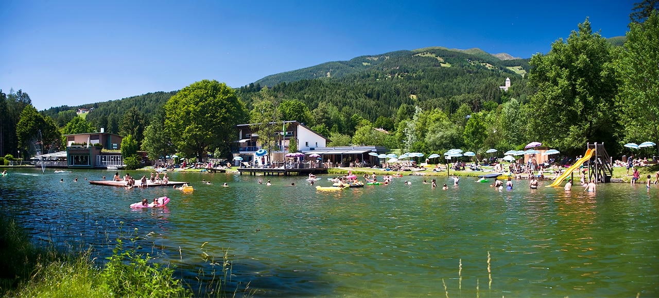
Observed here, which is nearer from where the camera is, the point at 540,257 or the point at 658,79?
the point at 540,257

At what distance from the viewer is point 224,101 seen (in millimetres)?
79125

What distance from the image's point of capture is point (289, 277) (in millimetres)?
10375

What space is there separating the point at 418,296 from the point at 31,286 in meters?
6.97

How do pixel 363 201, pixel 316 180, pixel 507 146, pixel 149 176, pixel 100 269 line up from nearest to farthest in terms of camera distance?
pixel 100 269, pixel 363 201, pixel 316 180, pixel 149 176, pixel 507 146

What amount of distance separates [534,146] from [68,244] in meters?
54.9

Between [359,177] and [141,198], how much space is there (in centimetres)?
2802

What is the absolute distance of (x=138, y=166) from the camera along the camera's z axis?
78625 millimetres

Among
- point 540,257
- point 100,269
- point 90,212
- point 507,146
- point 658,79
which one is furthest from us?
point 507,146

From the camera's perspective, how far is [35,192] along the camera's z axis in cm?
3212

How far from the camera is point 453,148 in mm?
69562

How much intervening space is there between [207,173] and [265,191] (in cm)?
3198

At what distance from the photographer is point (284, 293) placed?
917 cm

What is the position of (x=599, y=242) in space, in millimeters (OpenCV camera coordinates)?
(8529, 2935, 13891)

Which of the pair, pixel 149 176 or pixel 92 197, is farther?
pixel 149 176

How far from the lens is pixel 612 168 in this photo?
3984 centimetres

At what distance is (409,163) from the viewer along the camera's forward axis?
63.5 meters

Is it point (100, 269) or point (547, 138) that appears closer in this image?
point (100, 269)

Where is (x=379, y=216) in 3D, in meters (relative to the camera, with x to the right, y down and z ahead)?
(2.25, 3.07, 19.95)

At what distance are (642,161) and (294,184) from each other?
108 feet

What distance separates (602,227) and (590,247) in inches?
167

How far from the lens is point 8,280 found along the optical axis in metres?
7.75

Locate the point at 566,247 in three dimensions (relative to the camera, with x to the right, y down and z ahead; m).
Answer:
(7.12, 2.95, 13.23)
